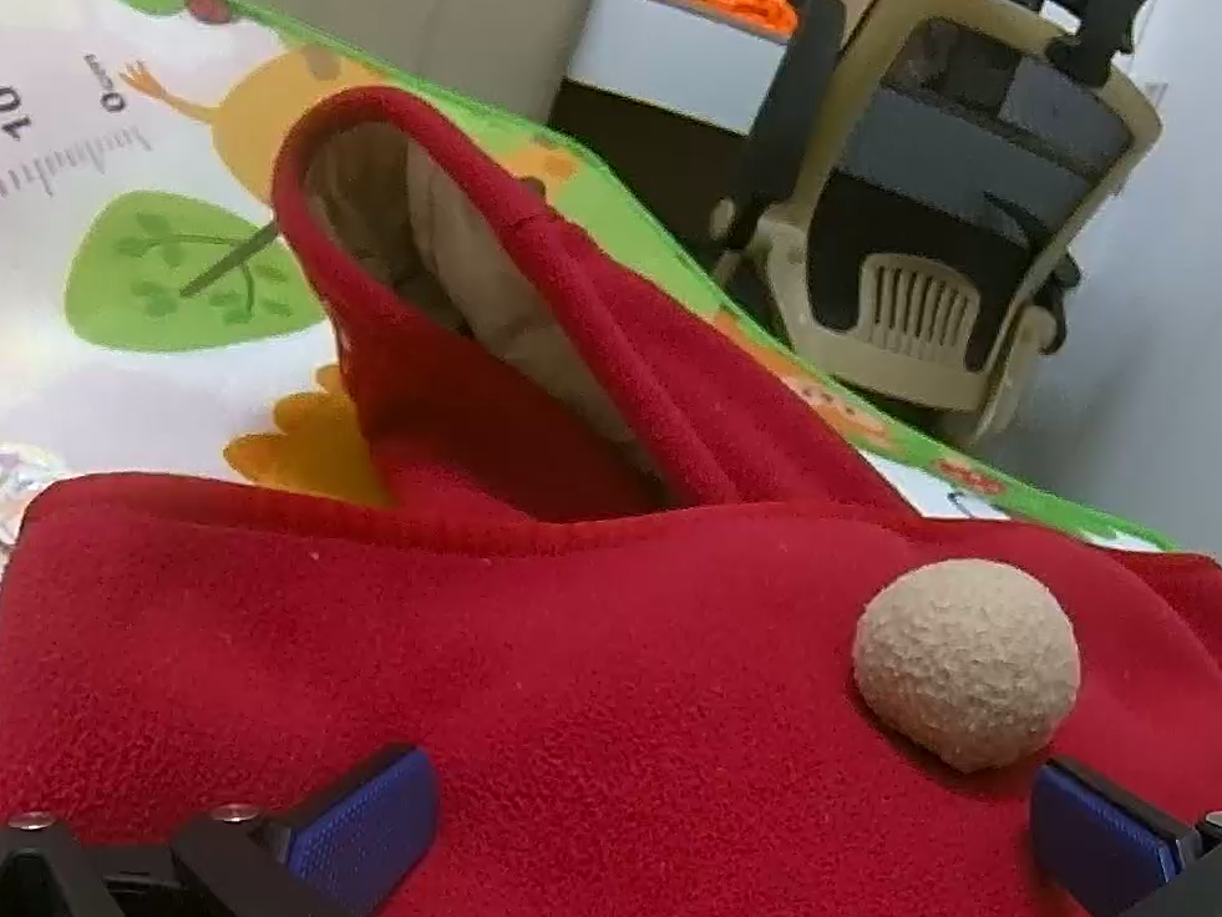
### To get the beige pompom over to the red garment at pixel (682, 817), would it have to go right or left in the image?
left

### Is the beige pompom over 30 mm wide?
yes

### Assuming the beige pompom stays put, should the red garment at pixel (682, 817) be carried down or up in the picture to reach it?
up

